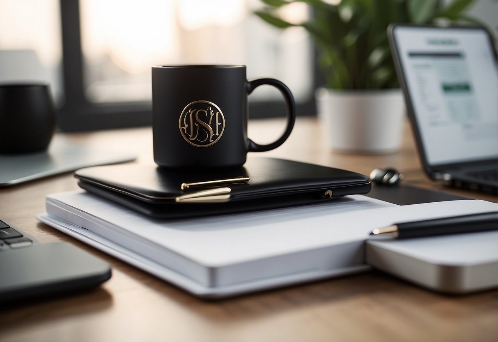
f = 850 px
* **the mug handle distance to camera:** 782 millimeters
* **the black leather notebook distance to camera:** 663 millimeters
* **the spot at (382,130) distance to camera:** 1180 millimeters
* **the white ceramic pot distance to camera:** 1169 millimeters
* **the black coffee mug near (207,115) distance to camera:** 714 millimeters
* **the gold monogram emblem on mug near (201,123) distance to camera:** 713 millimeters
